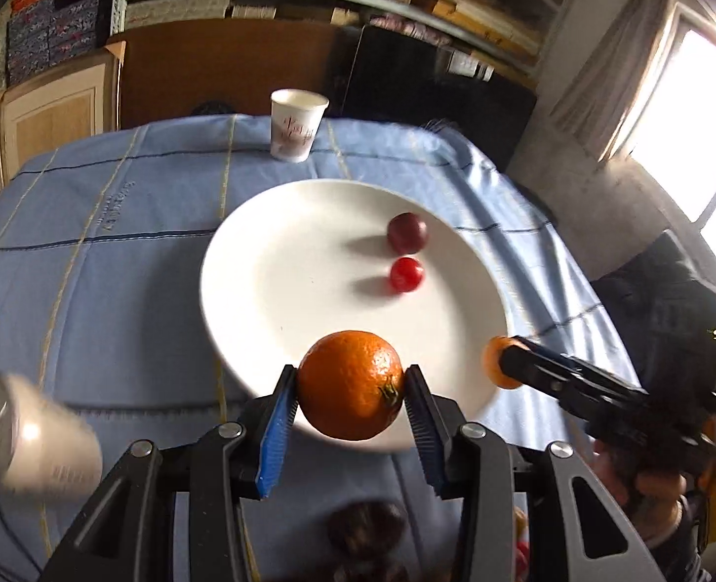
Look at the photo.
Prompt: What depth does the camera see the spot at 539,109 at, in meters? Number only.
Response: 1.179

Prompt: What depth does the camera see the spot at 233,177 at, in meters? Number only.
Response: 0.320

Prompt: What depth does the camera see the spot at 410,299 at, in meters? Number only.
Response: 0.269

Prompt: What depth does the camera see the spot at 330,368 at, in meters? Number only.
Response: 0.102

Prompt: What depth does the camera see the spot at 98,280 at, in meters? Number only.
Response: 0.192

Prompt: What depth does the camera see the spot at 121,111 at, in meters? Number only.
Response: 0.712

